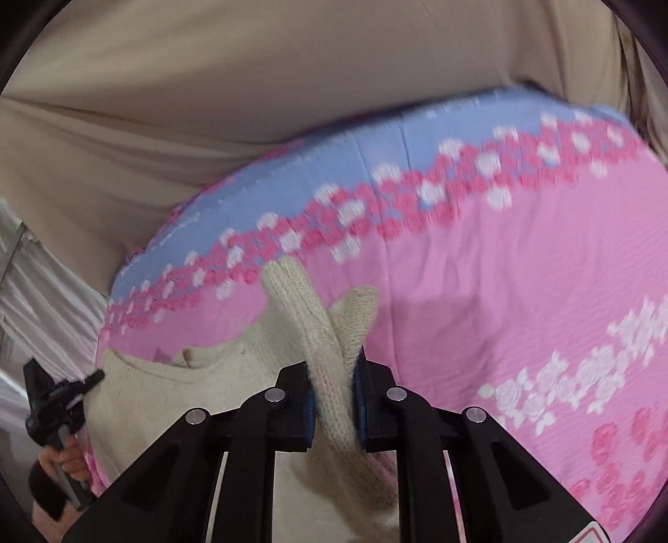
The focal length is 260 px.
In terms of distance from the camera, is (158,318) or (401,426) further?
(158,318)

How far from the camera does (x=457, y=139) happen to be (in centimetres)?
29.9

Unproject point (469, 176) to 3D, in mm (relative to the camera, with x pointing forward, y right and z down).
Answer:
(270, 165, -130)

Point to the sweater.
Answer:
(167, 397)

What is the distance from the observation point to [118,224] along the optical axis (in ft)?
1.91

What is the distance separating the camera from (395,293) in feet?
0.82

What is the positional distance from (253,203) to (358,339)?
0.40m

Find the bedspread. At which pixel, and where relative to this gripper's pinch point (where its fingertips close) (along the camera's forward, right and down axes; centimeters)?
(501, 272), offset (8.1, 15.7, -4.6)

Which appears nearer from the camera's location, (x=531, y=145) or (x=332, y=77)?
(x=531, y=145)

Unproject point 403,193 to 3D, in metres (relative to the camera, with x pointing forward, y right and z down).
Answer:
(0.302, 0.084, -0.110)

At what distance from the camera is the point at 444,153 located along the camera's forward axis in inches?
11.84

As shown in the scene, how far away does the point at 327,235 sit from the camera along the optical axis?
0.32m

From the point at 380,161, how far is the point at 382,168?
0.060 ft

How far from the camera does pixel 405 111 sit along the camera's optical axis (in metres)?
0.37

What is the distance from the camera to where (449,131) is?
0.31 meters

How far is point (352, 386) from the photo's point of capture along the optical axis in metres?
0.09

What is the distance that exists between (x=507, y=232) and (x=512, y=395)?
162mm

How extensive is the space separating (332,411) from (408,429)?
3.3 cm

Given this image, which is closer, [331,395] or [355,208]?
[331,395]
